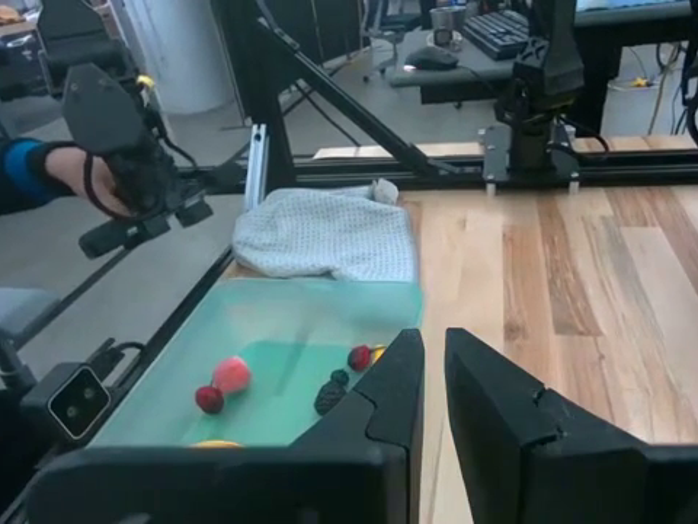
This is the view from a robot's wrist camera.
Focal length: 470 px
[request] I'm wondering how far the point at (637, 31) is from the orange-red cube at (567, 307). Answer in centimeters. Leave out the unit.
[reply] not in this picture
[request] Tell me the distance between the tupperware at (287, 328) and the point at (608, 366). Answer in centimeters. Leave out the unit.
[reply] 28.0
